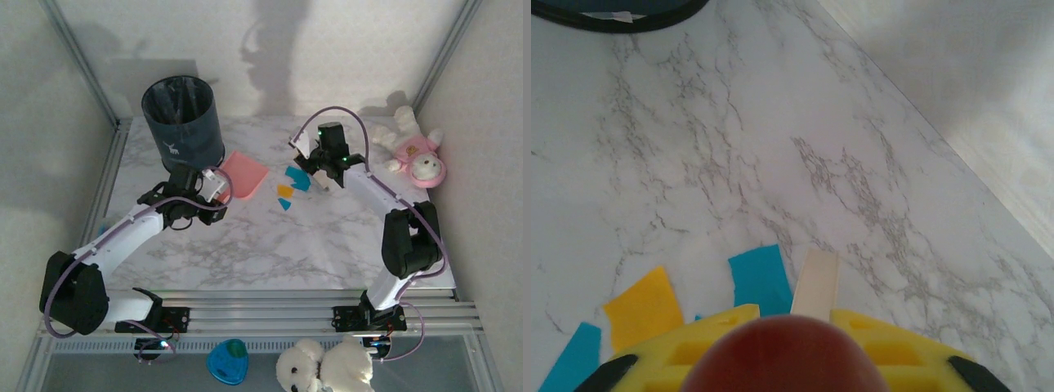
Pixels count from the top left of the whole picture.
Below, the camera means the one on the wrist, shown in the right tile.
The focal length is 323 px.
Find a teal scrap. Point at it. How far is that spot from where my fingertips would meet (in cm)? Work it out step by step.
Where the fingertips would meet: at (794, 322), depth ~ 9.3 cm
Teal scrap: at (761, 279), depth ~ 25.9 cm
Ahead = object depth - fingertip depth = 25.9 - 9.3 = 16.6 cm
Right of the fingertips ~ -2.6 cm
Down from the fingertips ~ 2.9 cm
Distance = sqrt(ahead**2 + right**2 + down**2) = sqrt(16.6**2 + (-2.6)**2 + 2.9**2) = 17.1 cm
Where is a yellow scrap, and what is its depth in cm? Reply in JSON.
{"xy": [642, 309], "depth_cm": 22.4}
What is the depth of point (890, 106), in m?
0.382
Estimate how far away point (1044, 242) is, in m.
0.372
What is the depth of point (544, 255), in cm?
21.7
